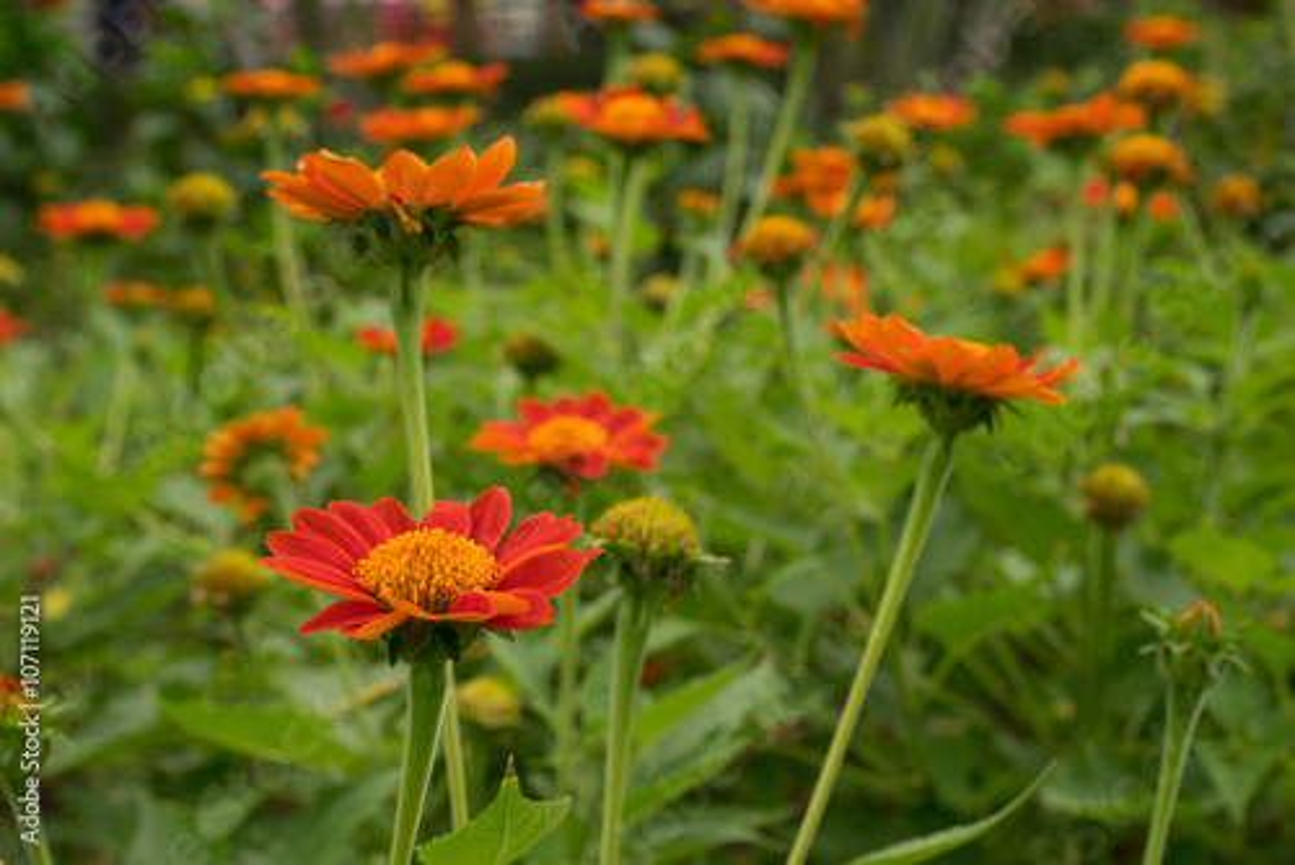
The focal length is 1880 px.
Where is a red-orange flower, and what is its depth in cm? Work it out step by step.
Position in the image: (428, 565)
Opposite edges: (262, 563), (591, 560)
Size in the image = √((591 − 262)² + (563 − 560)²) = 329 px
Real size ≈ 7.0 cm
Depth = focal length × real size / size in the image = 1880 × 7.0 / 329 = 40.0 cm
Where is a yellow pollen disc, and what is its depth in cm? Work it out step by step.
Position in the image: (428, 568)
Opposite edges: (353, 573), (501, 568)
Size in the image = √((501 − 353)² + (573 − 568)²) = 148 px
Real size ≈ 3.1 cm
Depth = focal length × real size / size in the image = 1880 × 3.1 / 148 = 39.4 cm
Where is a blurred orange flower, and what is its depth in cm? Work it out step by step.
Position in the image: (410, 187)
Opposite edges: (270, 190), (542, 187)
Size in the image = √((542 − 270)² + (190 − 187)²) = 272 px
Real size ≈ 6.2 cm
Depth = focal length × real size / size in the image = 1880 × 6.2 / 272 = 42.9 cm
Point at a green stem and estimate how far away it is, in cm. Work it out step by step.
Position in the image: (783, 123)
Opposite edges: (744, 234), (811, 29)
Size in the image = √((811 − 744)² + (234 − 29)²) = 216 px
Real size ≈ 10.4 cm
Depth = focal length × real size / size in the image = 1880 × 10.4 / 216 = 90.5 cm
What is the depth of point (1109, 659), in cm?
68.9
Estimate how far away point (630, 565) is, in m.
0.466
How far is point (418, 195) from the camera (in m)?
0.432
